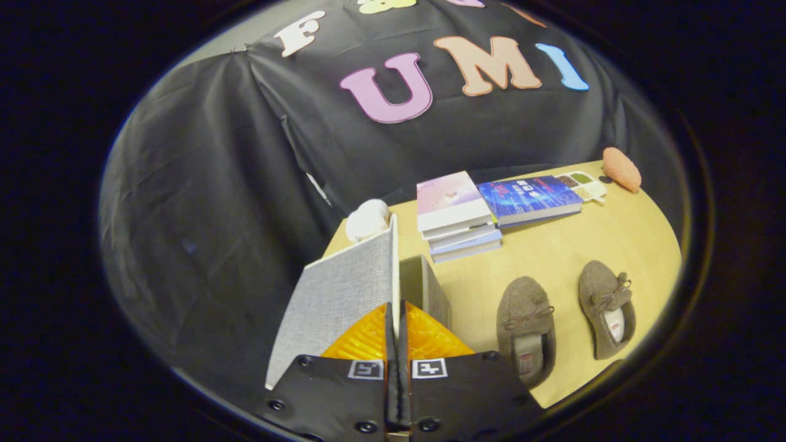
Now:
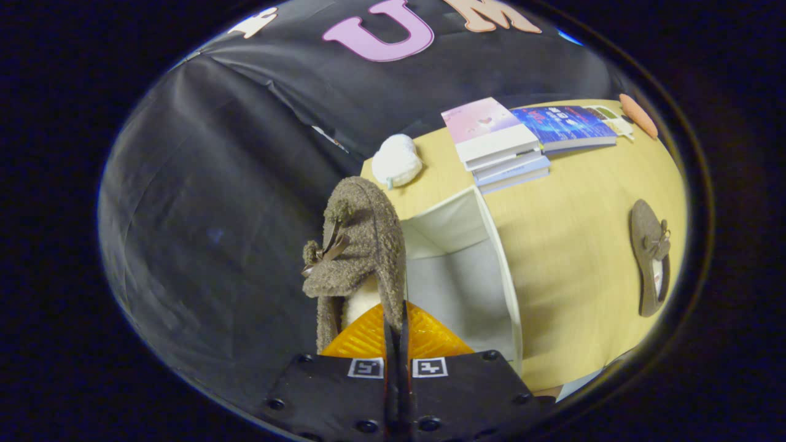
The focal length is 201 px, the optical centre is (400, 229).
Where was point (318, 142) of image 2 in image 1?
[307, 190]
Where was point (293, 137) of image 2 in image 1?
[287, 179]
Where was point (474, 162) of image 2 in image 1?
[431, 233]
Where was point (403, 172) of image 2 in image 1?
[371, 234]
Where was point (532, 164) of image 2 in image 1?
[484, 237]
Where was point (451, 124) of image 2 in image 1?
[421, 196]
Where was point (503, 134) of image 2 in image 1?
[462, 208]
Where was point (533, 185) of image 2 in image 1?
[484, 256]
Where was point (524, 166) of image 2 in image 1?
[476, 239]
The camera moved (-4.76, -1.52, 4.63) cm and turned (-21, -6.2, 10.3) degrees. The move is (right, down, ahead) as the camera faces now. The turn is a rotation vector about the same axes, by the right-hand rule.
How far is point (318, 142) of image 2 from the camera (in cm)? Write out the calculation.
In image 1: (307, 190)
Lens distortion: too large to triangulate
Estimated depth ≈ 68.0 cm
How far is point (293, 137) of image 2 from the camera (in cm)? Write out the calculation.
In image 1: (287, 179)
Lens distortion: too large to triangulate
Estimated depth ≈ 58.1 cm
